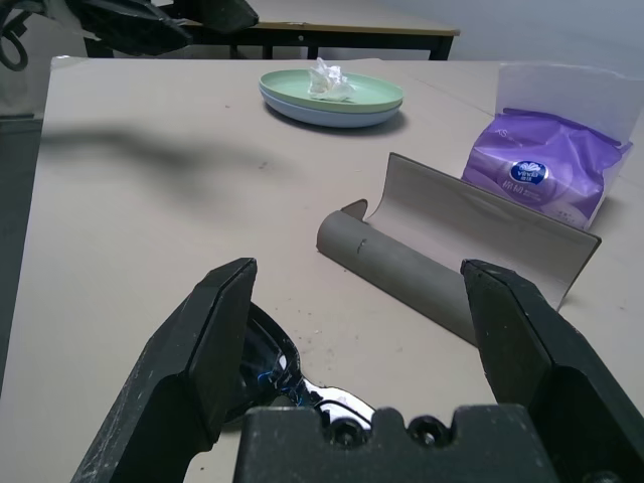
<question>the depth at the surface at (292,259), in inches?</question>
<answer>10.6in.</answer>
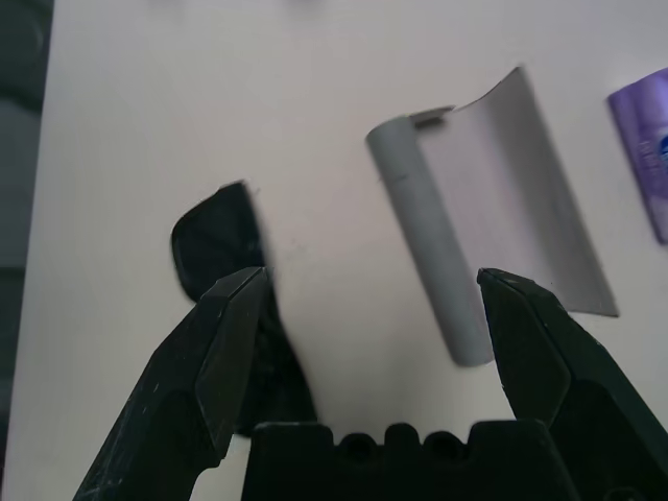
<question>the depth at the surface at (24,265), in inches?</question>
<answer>7.5in.</answer>
